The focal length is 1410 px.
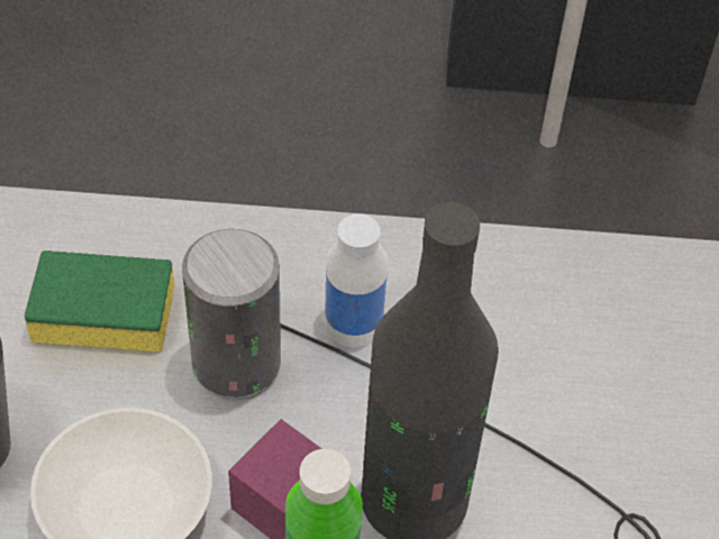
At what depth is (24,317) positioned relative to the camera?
103.2 centimetres

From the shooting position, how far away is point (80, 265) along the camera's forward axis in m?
1.06

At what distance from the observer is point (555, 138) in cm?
230.1

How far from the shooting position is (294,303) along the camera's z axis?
1.09 metres

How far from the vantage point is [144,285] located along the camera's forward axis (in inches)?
41.42

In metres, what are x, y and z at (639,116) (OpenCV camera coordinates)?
(0.473, -0.259, 2.365)

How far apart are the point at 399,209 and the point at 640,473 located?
4.088 feet

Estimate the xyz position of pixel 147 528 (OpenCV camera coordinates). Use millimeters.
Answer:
(-144, 176, 961)

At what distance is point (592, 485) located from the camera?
1.00 meters

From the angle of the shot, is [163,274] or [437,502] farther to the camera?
[163,274]

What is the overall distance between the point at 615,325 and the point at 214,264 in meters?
0.33

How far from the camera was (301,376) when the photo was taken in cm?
104.6

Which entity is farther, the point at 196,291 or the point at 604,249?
the point at 604,249

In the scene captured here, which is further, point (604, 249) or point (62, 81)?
point (62, 81)

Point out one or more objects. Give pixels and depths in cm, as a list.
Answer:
- sponge [100,301]: 104.2 cm
- can [233,311]: 94.3 cm
- bowl [121,478]: 98.4 cm
- bottle [355,282]: 100.2 cm

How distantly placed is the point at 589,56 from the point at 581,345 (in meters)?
1.32

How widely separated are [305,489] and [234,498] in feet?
0.46

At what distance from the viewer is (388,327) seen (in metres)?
0.82
